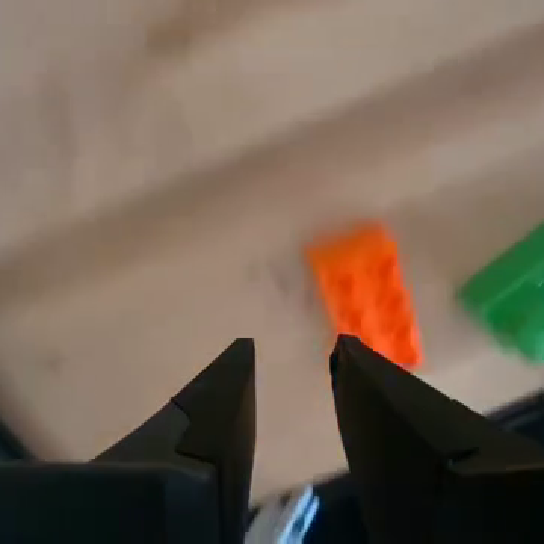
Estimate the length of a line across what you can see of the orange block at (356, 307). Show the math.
Physical size ≈ 3.7 cm
Edges: (330, 317), (406, 290)
Apparent size = sqrt((406 - 330)^2 + (317 - 290)^2) = 81 px
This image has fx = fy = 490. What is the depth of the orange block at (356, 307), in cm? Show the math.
Depth = focal length * physical size / apparent size = 490 * 3.7 / 81 = 22.4 cm
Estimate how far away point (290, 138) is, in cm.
19.4
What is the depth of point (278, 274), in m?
0.226
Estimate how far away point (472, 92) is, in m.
0.197
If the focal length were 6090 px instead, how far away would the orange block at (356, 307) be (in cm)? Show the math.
Depth = focal length * physical size / apparent size = 6090 * 3.7 / 81 = 278.2 cm
